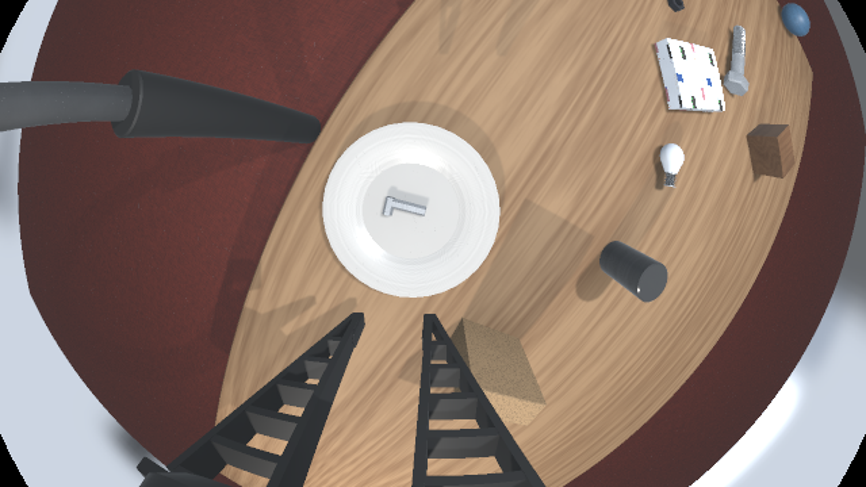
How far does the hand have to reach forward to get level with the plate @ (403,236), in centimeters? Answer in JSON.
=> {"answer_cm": 11.5}
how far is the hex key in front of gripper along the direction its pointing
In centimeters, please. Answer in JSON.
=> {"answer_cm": 10.8}
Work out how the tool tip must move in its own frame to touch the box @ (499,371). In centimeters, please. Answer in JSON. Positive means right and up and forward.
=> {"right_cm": 7.1, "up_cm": -7.9, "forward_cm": 5.1}
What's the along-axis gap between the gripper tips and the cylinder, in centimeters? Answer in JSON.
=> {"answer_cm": 6.4}
